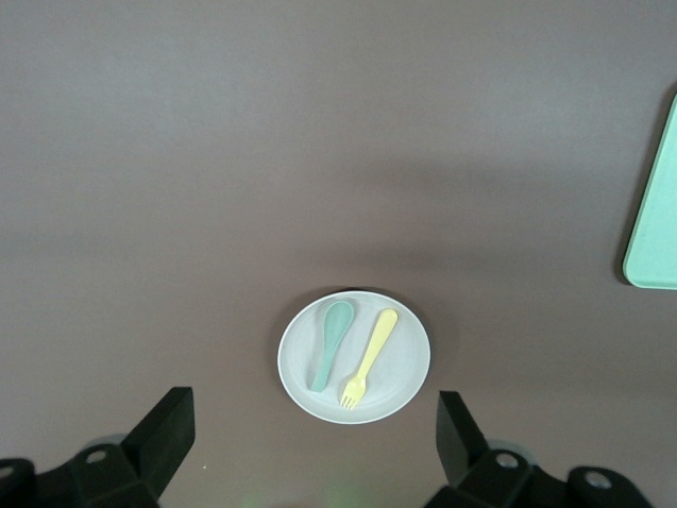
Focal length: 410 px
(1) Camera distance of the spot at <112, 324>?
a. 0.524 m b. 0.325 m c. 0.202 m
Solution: a
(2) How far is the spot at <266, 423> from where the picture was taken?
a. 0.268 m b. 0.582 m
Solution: b
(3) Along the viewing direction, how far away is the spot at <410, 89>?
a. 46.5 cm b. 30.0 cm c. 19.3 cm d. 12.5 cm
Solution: a
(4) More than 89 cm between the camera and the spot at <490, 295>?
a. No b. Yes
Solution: a
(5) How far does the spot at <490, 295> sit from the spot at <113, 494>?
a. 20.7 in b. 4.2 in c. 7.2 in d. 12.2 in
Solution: a
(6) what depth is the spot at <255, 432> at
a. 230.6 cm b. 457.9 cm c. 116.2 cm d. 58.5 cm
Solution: d
